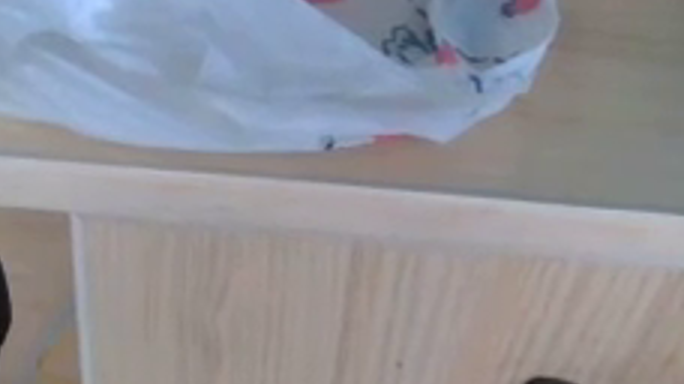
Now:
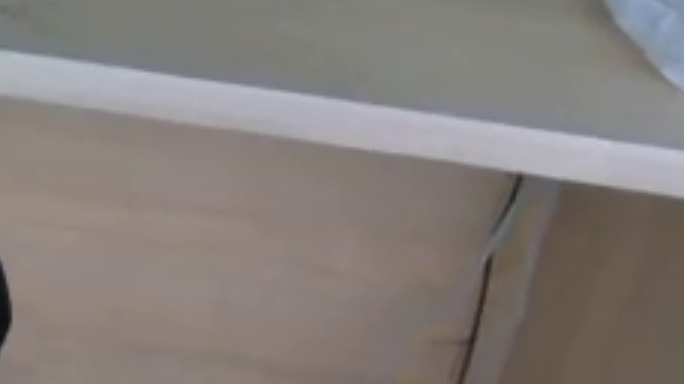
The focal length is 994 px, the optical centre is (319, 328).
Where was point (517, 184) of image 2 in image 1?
hidden
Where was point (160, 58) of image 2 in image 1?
out of view
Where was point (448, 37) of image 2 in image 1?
out of view
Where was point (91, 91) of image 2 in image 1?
out of view
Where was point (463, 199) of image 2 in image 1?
hidden
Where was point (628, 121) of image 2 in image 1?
out of view
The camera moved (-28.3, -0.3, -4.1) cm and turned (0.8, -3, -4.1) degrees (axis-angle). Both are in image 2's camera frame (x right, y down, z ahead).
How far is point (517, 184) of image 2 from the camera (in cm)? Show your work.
In image 1: hidden, so can't triangulate
Estimated depth ≈ 88.7 cm
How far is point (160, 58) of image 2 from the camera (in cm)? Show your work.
In image 1: out of view, so can't triangulate
Estimated depth ≈ 35.3 cm
